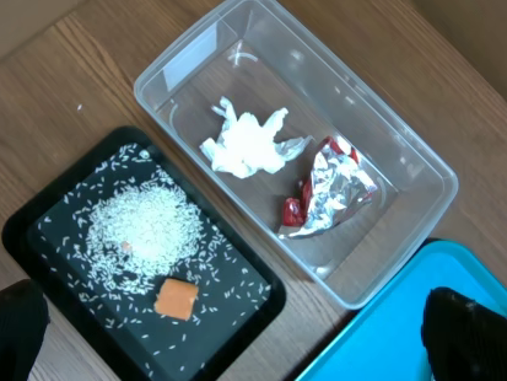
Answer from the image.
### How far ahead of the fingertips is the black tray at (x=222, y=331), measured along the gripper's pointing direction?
250 millimetres

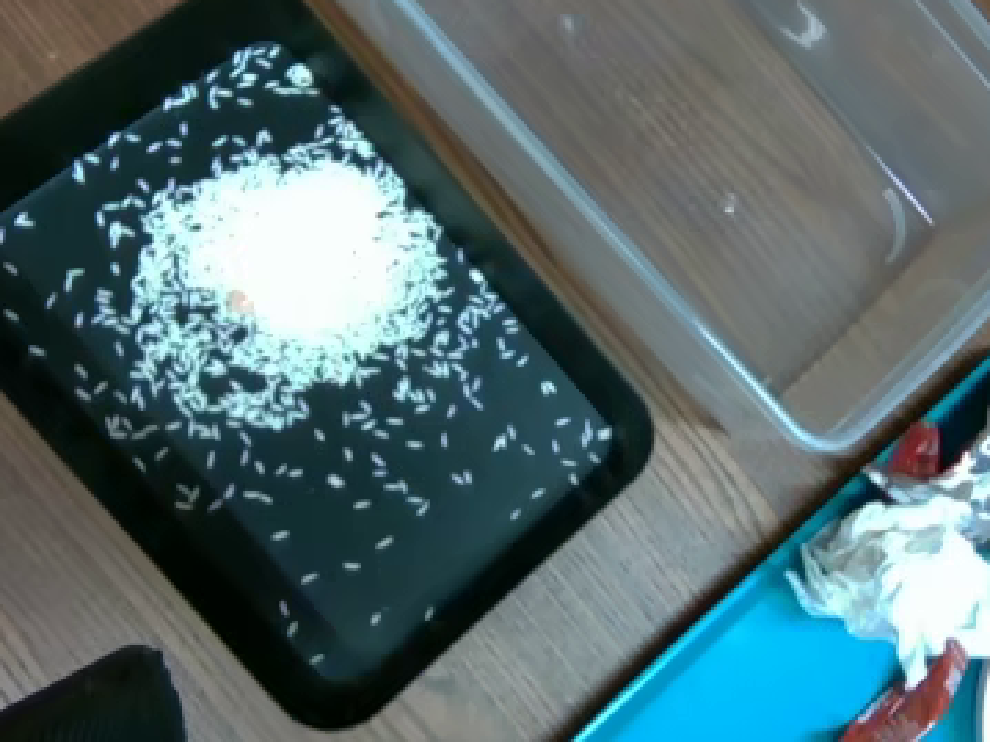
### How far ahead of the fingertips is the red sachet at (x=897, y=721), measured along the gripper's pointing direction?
227 millimetres

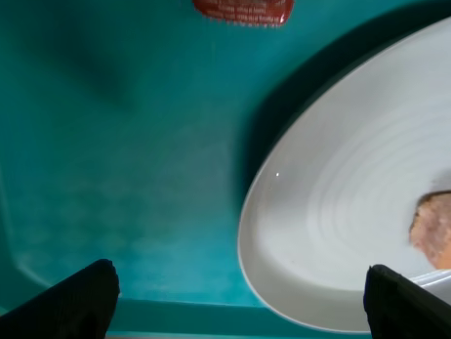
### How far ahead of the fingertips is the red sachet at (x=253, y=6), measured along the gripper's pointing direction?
28 millimetres

